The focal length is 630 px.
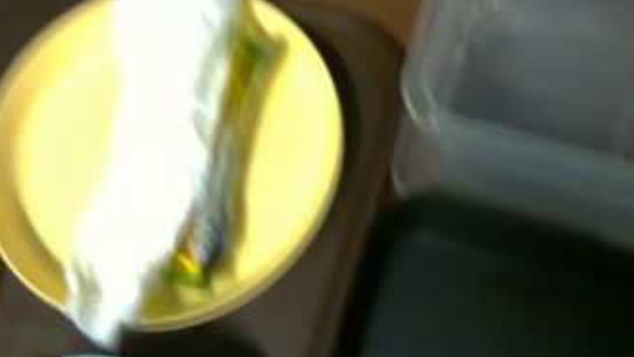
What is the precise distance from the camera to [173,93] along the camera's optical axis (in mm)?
318

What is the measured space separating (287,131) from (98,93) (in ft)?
0.361

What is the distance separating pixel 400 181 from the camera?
0.317 meters

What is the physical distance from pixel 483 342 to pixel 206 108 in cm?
17.8

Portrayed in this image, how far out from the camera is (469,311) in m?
0.298

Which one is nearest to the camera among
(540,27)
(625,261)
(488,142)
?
(488,142)

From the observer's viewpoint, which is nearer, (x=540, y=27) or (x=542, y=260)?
(x=542, y=260)

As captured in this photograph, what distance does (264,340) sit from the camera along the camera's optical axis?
306 mm

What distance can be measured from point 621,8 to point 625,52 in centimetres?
2.5

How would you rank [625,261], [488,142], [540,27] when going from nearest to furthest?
[488,142], [625,261], [540,27]

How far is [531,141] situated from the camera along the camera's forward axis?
0.220 m

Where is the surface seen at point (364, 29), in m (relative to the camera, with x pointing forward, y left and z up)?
(0.351, -0.027, 0.084)

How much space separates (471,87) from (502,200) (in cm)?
7.2

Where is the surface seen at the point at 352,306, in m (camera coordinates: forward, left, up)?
(0.303, -0.018, -0.062)

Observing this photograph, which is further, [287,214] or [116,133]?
[116,133]

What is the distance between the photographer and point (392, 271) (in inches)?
12.14

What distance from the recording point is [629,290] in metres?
0.289

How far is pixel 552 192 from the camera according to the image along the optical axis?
0.249 metres

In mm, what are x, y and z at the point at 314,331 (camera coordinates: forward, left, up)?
(304, 1, -74)

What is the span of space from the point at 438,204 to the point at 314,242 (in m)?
0.066

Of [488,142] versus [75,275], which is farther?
[75,275]

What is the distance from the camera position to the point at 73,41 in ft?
1.167
